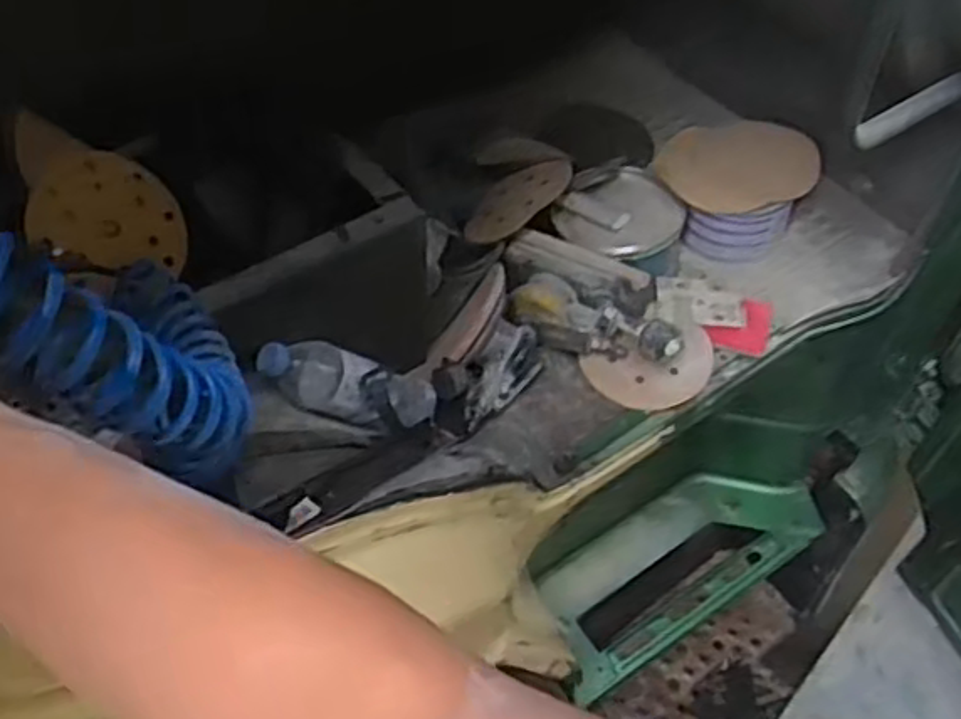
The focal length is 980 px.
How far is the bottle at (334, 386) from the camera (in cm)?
92.5
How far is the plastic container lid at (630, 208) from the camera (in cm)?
114.0
